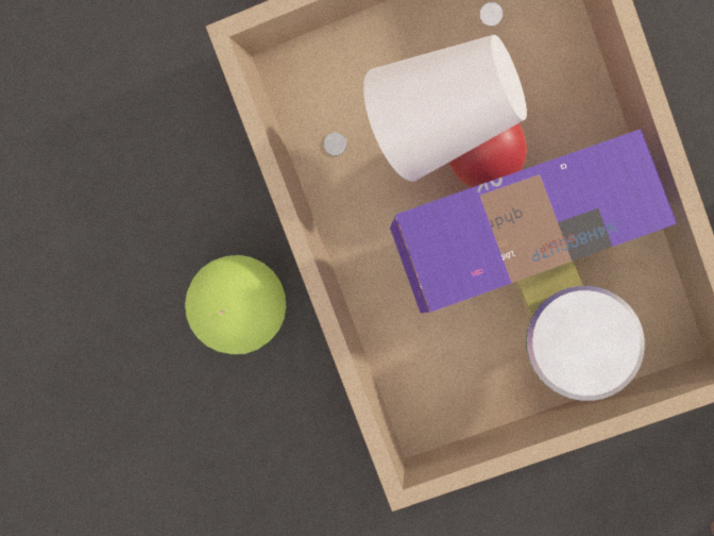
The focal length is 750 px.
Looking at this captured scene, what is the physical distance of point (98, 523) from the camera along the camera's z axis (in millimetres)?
692

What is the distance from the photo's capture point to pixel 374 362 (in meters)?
0.650

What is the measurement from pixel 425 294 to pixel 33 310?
378 millimetres

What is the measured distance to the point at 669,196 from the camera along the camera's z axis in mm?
566

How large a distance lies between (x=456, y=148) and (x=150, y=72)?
0.292m

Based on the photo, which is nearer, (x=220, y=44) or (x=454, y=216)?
(x=454, y=216)

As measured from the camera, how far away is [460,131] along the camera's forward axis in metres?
0.507

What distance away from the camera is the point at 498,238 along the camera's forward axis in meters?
0.515

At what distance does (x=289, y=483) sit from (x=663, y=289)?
367 mm

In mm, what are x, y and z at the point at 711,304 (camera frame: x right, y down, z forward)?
(272, 28, 562)

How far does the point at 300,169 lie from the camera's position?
2.106 ft

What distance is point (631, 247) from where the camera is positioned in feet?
2.032

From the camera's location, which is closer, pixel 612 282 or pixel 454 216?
pixel 454 216

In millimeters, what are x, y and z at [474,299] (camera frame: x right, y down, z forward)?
(101, 27, 637)

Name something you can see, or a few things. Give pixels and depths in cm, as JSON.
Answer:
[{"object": "can", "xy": [584, 342], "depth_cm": 54.4}, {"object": "cup", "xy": [442, 104], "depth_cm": 49.9}, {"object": "coin", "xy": [335, 144], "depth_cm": 63.5}, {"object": "box", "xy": [530, 221], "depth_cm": 51.6}]

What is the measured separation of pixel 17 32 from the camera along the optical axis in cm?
65.9

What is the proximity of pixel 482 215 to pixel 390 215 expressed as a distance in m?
0.135

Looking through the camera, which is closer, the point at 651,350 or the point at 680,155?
the point at 680,155
